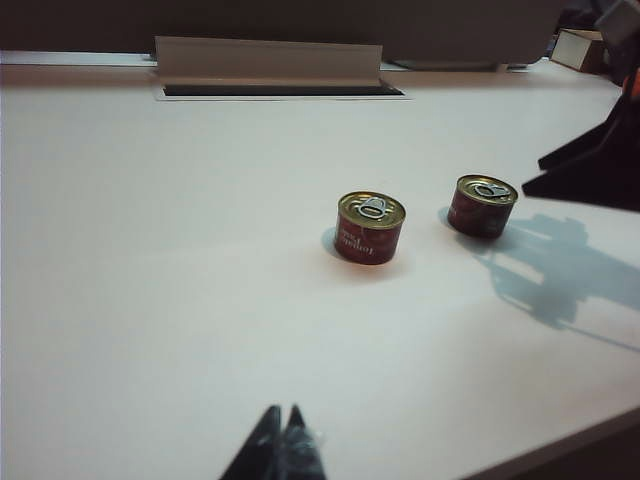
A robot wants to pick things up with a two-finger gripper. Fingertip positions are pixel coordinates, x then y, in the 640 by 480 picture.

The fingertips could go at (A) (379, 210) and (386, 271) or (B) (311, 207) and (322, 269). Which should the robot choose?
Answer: A

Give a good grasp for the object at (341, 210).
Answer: [[321, 228], [412, 245]]

